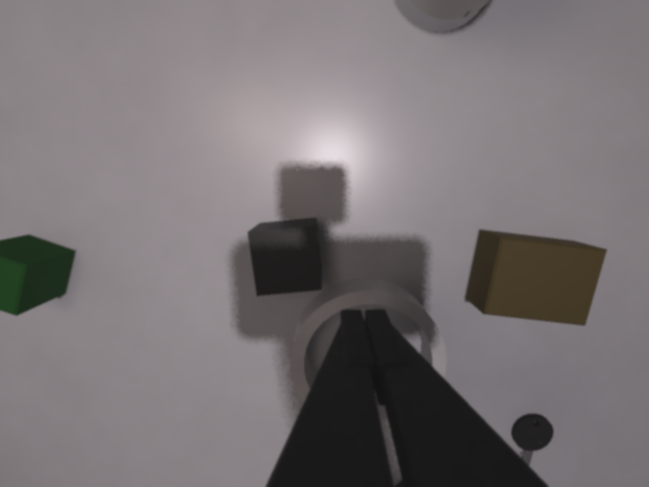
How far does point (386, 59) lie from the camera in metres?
0.192

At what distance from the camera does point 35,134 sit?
20.0 centimetres

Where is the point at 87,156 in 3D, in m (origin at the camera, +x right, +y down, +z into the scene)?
(-0.140, -0.051, 0.202)

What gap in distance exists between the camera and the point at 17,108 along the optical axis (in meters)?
0.197

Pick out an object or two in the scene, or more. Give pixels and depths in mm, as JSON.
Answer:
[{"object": "key", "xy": [531, 434], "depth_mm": 235}, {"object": "cube", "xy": [286, 257], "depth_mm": 179}, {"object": "block", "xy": [533, 277], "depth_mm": 188}]

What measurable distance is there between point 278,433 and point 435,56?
25.9 centimetres

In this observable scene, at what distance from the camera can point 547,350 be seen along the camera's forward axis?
227mm

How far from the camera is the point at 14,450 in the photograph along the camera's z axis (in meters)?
0.242

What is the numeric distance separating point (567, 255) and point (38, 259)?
288 mm

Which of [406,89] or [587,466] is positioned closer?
[406,89]

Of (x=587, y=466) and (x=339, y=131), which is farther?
(x=587, y=466)

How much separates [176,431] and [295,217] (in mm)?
172

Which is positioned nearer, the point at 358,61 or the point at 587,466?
the point at 358,61

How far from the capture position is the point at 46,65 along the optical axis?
0.632ft

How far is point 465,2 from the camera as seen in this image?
0.157 meters

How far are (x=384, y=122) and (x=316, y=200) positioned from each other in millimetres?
60

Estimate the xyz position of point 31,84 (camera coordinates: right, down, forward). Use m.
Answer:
(-0.166, -0.090, 0.195)

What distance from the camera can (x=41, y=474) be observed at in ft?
0.805
